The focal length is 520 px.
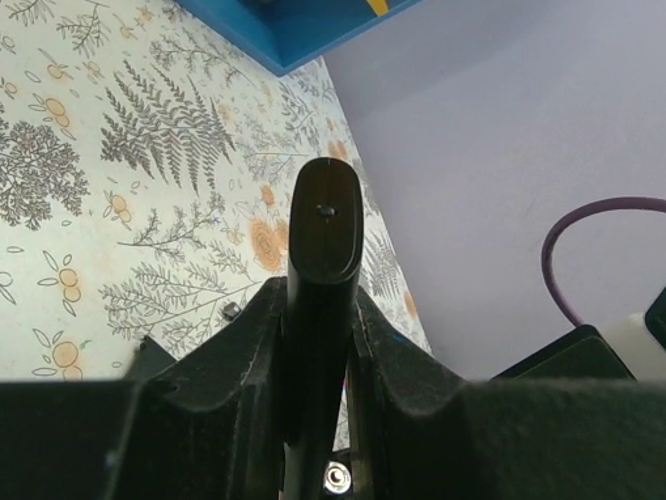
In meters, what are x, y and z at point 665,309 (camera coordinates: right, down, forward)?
(0.128, 0.023, 0.200)

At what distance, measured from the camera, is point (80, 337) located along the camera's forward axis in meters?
0.234

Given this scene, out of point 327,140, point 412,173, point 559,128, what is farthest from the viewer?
point 412,173

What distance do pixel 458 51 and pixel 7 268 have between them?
704mm

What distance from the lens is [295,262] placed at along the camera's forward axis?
8.9 cm

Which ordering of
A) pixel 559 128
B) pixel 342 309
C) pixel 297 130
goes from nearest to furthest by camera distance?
pixel 342 309, pixel 297 130, pixel 559 128

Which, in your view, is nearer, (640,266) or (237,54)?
(237,54)

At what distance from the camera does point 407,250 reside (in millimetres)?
805

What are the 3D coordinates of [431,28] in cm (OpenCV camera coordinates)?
(14.9, -33.7, 77.0)

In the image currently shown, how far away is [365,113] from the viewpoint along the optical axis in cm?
81.6

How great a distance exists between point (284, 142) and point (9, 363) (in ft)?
1.223

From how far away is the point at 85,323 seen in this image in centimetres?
23.9

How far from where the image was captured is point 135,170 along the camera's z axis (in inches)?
12.06

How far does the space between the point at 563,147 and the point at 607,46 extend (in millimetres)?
144

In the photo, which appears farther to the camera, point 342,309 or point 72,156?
point 72,156

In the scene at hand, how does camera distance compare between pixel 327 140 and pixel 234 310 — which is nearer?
pixel 234 310

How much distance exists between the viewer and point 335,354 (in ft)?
0.321

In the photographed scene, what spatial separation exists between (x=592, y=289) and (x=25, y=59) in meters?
0.709

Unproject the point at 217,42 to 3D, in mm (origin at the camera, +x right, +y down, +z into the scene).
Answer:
(-107, -193, 468)

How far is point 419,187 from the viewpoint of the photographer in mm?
793

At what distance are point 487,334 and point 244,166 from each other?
49.7 centimetres

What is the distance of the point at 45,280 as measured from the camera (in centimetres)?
22.6

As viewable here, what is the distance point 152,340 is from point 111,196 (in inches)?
3.27
